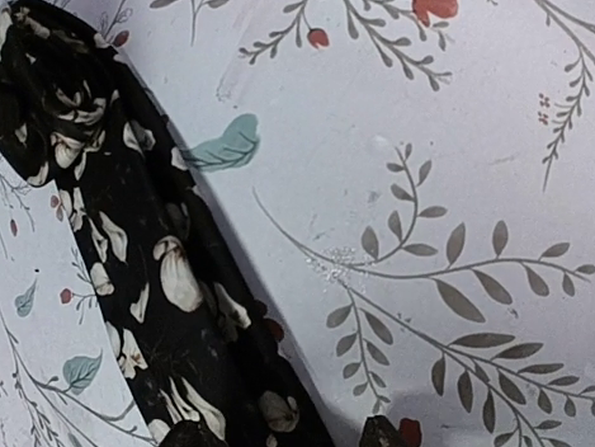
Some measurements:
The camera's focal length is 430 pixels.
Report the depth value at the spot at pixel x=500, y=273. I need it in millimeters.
85
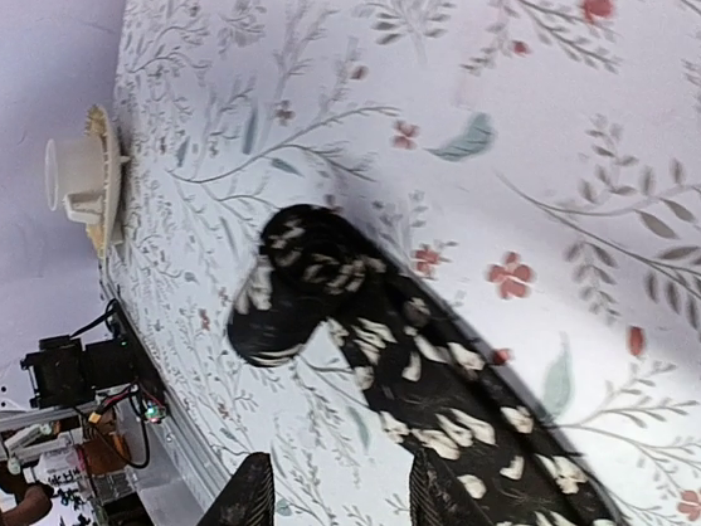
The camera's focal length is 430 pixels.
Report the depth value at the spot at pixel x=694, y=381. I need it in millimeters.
96
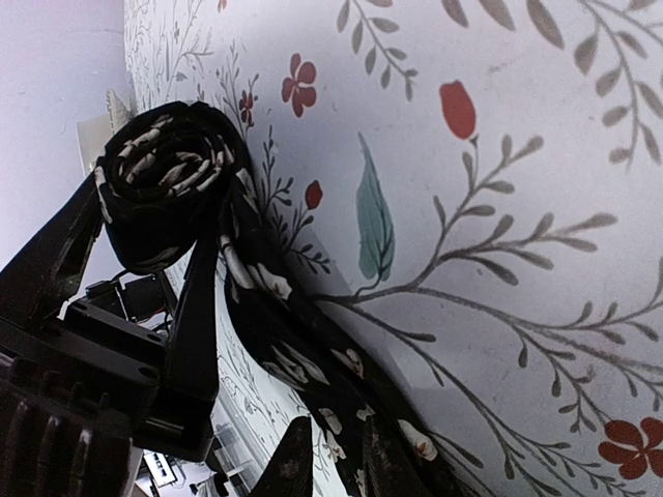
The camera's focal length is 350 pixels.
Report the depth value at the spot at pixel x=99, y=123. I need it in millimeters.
414
